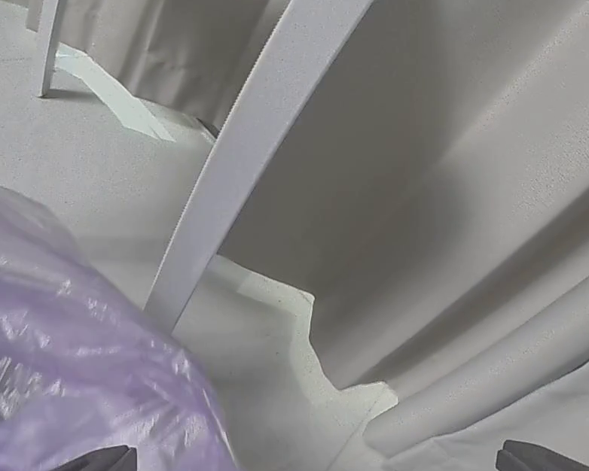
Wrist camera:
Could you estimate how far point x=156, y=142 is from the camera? The depth is 24.5 in.
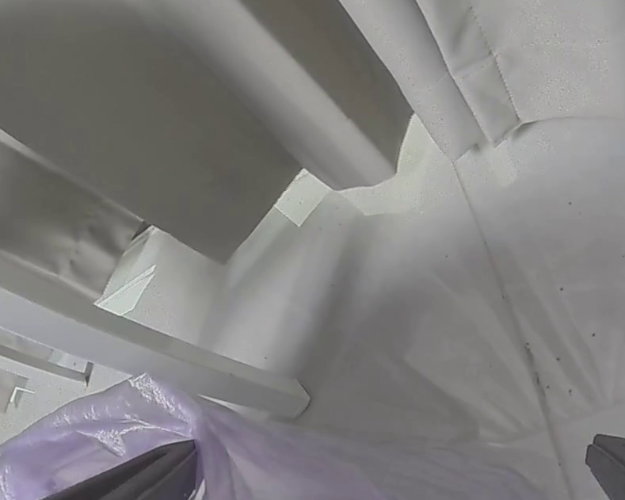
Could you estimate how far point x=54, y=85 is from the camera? The depth is 12.7 in.
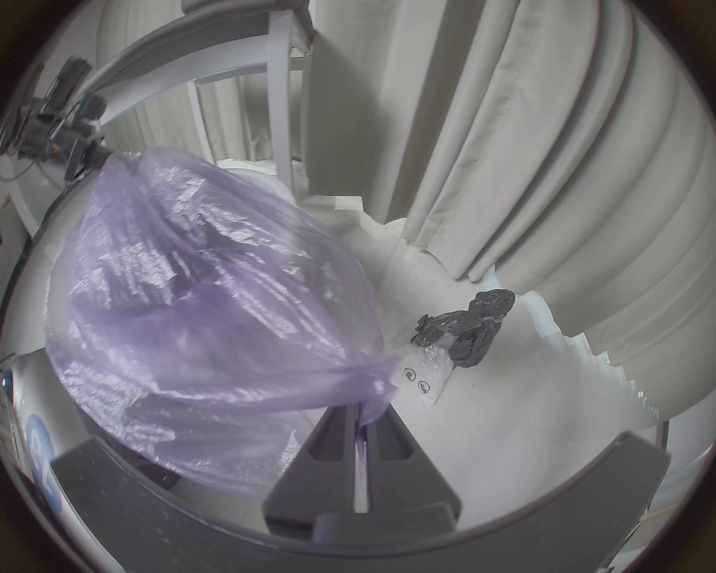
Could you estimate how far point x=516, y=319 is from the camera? The depth is 16.5 in.
